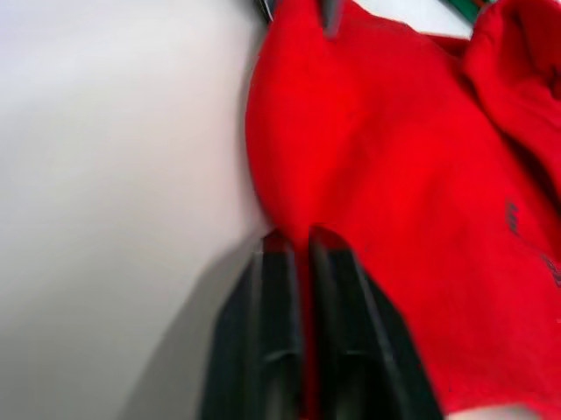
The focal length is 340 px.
Question: Range to the point at (394,115)? Tell me briefly.
Answer: Looking through the camera, the point at (394,115) is about 13.3 cm away.

Question: Range to the point at (322,215)? Tell me briefly.
Answer: Looking through the camera, the point at (322,215) is about 10.4 cm away.

Question: Range to the point at (89,240)? Tell me briefly.
Answer: Looking through the camera, the point at (89,240) is about 8.2 cm away.

